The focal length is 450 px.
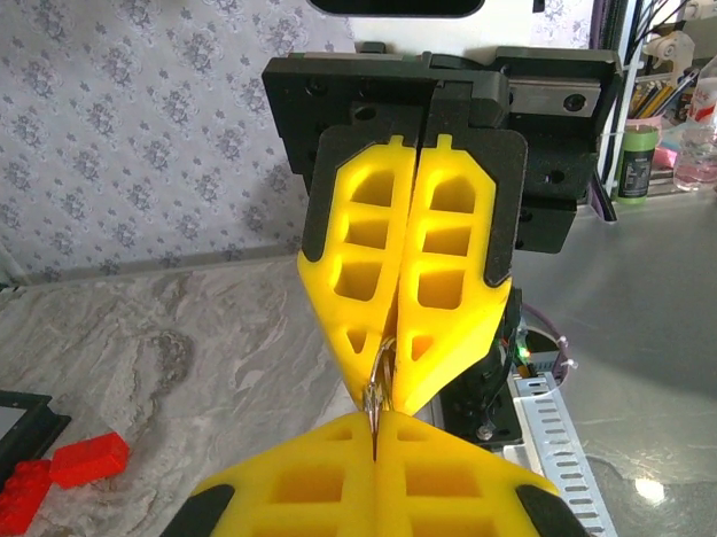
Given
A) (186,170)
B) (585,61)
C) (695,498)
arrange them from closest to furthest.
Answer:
(585,61), (695,498), (186,170)

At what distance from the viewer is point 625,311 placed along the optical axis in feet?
1.69

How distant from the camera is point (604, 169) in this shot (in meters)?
0.66

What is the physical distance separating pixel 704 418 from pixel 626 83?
429 millimetres

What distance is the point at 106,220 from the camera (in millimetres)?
763

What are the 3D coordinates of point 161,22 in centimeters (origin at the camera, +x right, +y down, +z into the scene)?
(-25.5, -31.7, 58.1)

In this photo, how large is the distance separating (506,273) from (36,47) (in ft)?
2.43

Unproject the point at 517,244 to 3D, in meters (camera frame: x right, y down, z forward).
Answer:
(0.059, -0.009, 0.164)

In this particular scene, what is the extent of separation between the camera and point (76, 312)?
0.68m

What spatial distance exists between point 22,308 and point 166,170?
0.31 metres

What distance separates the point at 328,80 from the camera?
12.7 cm

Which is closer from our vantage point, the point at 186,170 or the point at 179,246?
the point at 186,170

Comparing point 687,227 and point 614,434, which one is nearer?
point 614,434

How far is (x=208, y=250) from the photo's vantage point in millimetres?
797

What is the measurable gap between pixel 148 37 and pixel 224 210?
0.27m

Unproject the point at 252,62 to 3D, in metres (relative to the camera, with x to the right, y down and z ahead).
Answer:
(-0.142, -0.278, 0.609)

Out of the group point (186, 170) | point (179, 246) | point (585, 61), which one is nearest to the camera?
point (585, 61)

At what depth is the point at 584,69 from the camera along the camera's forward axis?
0.400 feet

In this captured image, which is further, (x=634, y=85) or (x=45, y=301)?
(x=45, y=301)

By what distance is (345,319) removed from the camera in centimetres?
10.6

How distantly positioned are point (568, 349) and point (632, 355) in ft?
0.21

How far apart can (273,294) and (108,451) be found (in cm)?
27.6

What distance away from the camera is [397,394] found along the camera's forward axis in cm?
10.1
